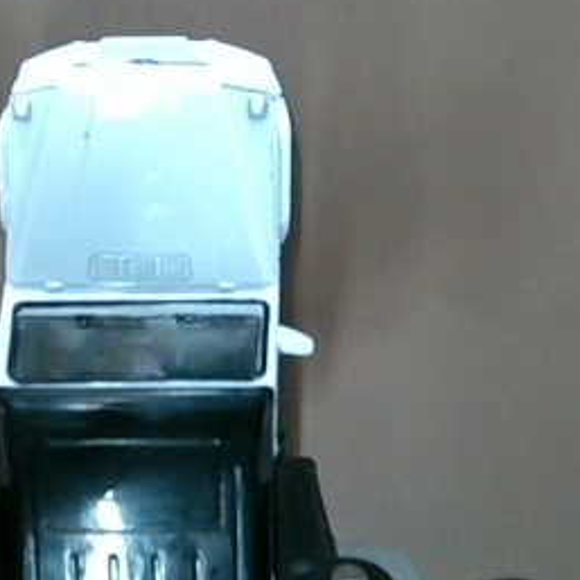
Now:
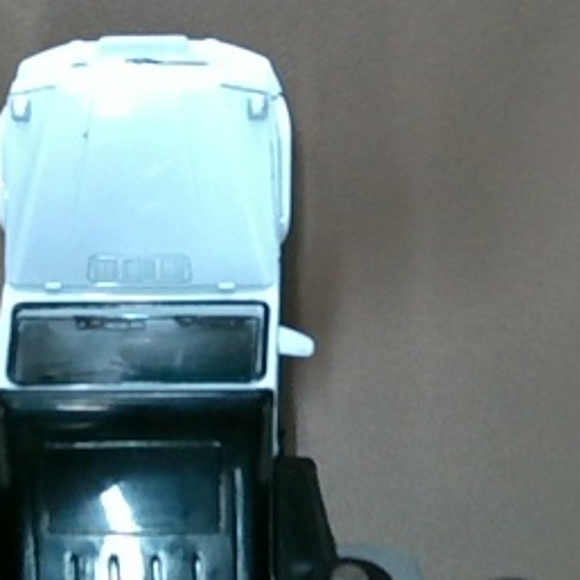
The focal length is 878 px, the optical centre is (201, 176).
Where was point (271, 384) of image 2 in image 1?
moved
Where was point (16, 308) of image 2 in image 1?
moved
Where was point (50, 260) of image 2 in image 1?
moved
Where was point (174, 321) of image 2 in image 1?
moved
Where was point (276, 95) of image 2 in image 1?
moved
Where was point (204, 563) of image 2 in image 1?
moved
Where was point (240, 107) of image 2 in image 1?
moved
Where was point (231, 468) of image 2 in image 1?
moved
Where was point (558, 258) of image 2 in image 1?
out of view
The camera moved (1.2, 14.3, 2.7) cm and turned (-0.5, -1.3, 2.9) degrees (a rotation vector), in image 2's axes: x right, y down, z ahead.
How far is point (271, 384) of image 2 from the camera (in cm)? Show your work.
Same point in image 1: it moved, so can't triangulate
Depth by eye ≈ 13.9 cm
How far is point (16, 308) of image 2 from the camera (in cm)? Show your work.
Same point in image 1: it moved, so can't triangulate
Depth by eye ≈ 14.3 cm
